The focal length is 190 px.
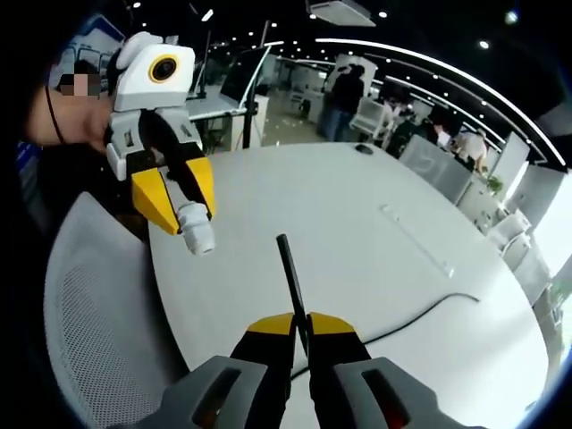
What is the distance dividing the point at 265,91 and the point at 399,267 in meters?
5.41

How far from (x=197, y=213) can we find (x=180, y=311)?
0.699 feet

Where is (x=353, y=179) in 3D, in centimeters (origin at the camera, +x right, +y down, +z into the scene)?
(20.4, -15.0, 63.0)

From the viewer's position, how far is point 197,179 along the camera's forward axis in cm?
12.0

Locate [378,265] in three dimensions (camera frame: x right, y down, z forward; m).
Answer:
(0.177, 0.093, 0.367)

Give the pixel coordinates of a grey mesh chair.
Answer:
(99, 323)

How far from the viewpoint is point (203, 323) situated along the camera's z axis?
22.1 cm

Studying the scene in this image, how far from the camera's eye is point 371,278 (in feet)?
1.12

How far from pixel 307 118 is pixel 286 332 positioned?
14.475 ft

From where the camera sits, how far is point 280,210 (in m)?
0.43

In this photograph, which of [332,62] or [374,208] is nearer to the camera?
[374,208]

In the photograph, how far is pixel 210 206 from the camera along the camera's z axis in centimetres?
12.1

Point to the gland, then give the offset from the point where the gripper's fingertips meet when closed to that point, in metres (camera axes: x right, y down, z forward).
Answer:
(195, 229), offset (-0.064, -0.057, -0.023)

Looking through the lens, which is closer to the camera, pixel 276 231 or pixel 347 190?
pixel 276 231

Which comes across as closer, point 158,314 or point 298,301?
point 298,301

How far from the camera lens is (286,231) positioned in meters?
0.39

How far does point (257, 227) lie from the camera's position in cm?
38.0

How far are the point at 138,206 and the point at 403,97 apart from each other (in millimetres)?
3714

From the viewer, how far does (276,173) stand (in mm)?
546
